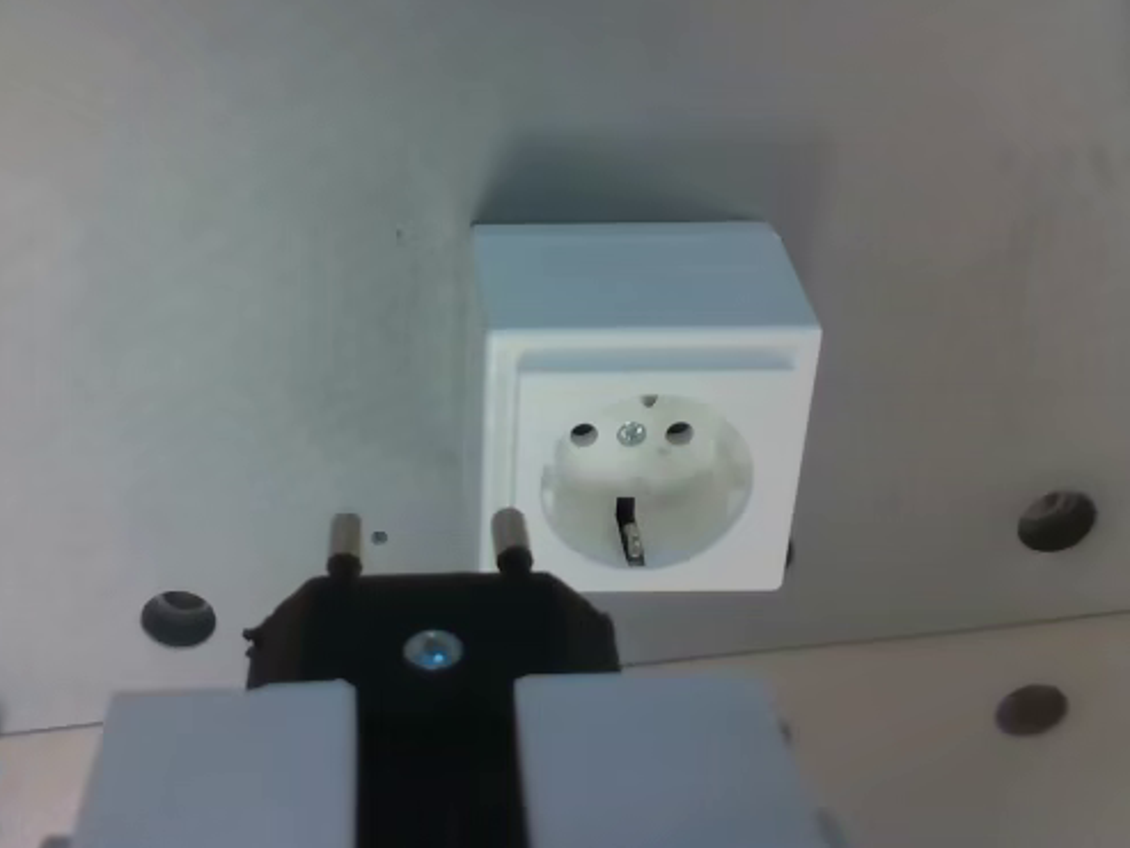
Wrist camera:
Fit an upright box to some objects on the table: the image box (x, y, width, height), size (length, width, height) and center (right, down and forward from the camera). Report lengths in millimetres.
white power socket: [474, 222, 347, 369], [60, 58, 52], [12, -6, 285] mm

